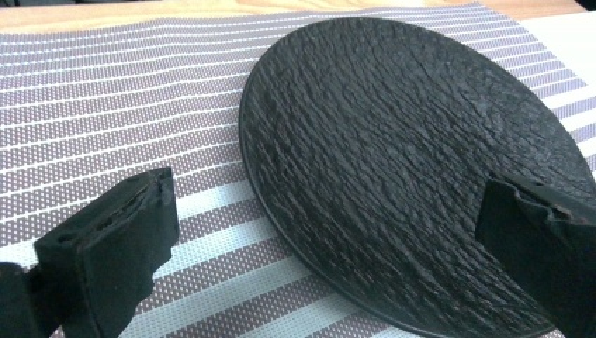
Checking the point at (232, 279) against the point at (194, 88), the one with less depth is the point at (232, 279).
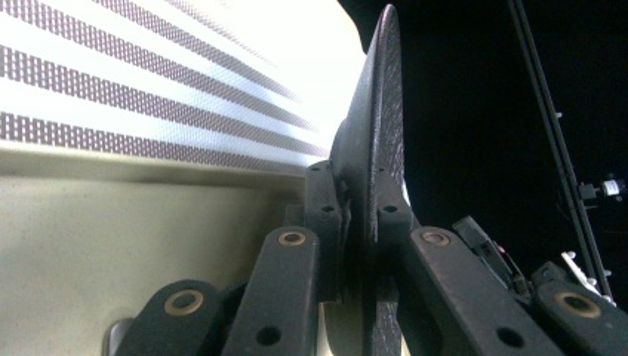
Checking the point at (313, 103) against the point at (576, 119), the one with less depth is the point at (313, 103).
